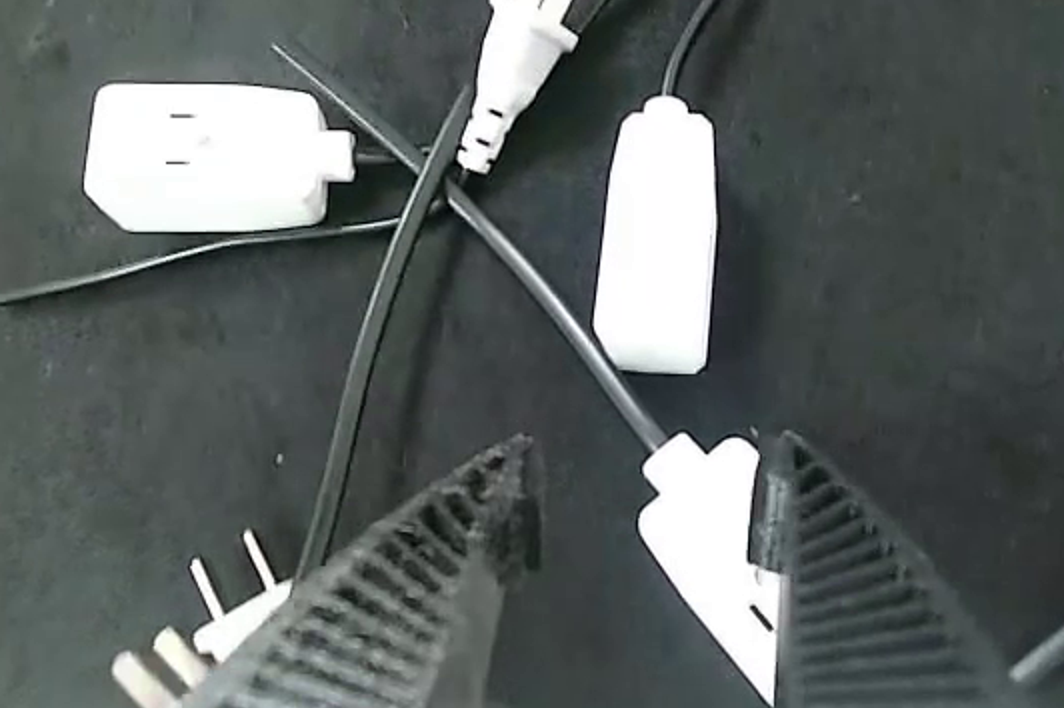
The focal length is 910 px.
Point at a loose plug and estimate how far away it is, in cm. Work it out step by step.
Position in the image: (517, 47)
Endpoints: (483, 45), (556, 59)
Span in pixels = √((556 − 483)² + (59 − 45)²) = 74 px
Real span ≈ 1.7 cm
Depth = focal length × real span / span in pixels = 910 × 1.7 / 74 = 20.9 cm
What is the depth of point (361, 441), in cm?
20.5
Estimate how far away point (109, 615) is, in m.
0.208
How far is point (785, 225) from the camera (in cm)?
19.8
